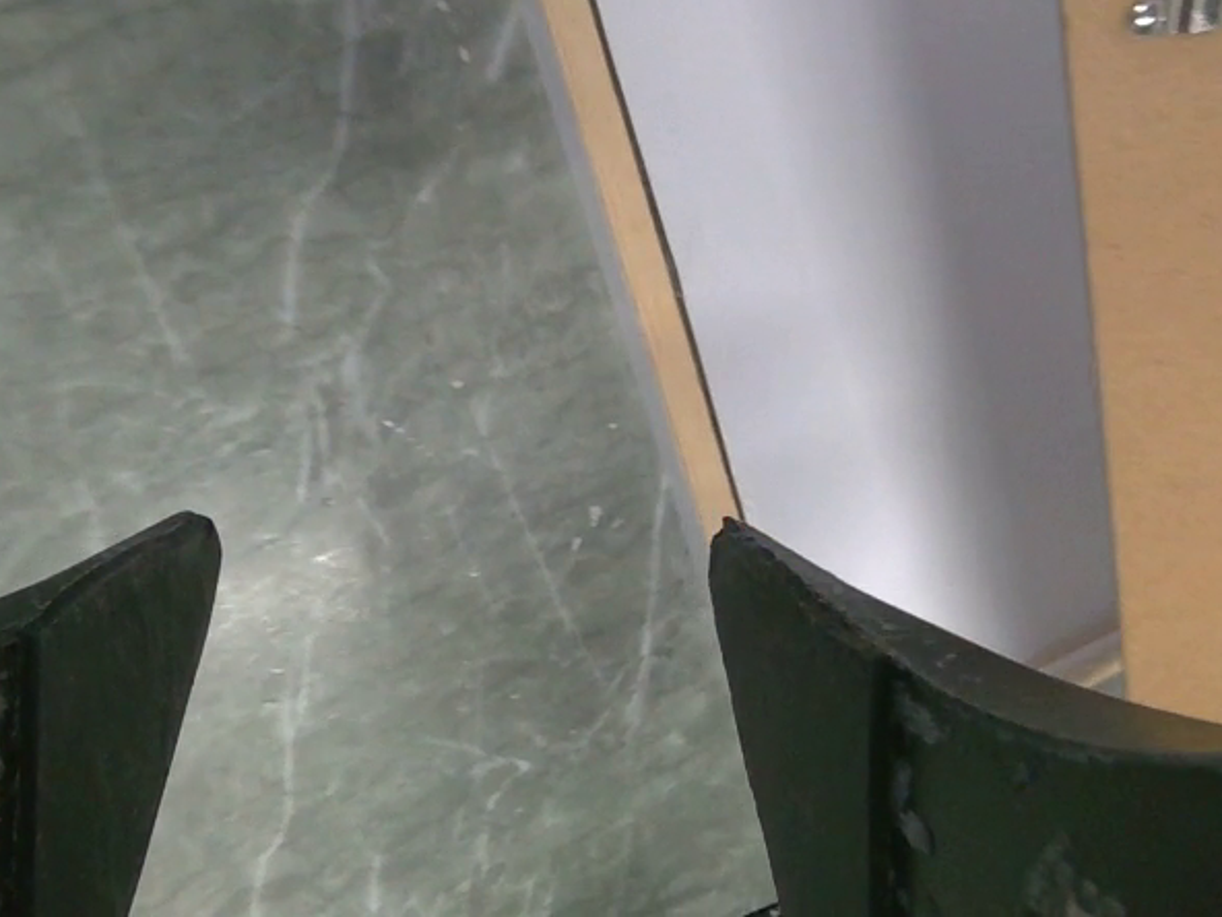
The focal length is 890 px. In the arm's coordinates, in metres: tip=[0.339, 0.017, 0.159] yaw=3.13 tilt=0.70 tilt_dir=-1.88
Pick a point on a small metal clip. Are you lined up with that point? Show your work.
Small metal clip: pixel (1206, 7)
Going straight down, the gripper lands at: (367, 379)
Error right in the image: about 0.141 m
Error up in the image: about 0.091 m
Image right, in the arm's axes = (cos(yaw), sin(yaw)) = (cos(3.13), sin(3.13)) = (-1.000, 0.012)
Image up, in the arm's axes = (-sin(yaw), cos(yaw)) = (-0.012, -1.000)
Move = error right * image right + error up * image up = 0.141 * (-1.000, 0.012) + 0.091 * (-0.012, -1.000) = (-0.142, -0.089) m
Goal = tip + move = (0.339, 0.017) + (-0.142, -0.089) = (0.197, -0.072) m
Length of the move = sqrt((-0.142)^2 + (-0.089)^2) = 0.168 m
Lined up (within 0.02 m)? 0.168 >= 0.02, so no
